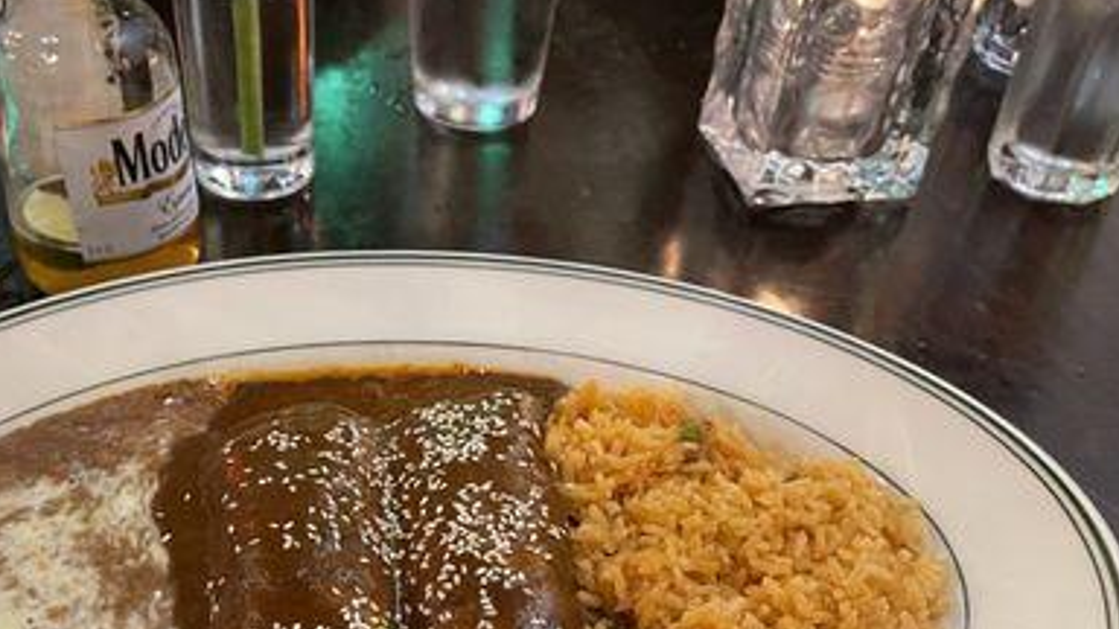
The beer bottle label @ [129, 182] is how far from the camera?
58.0 cm.

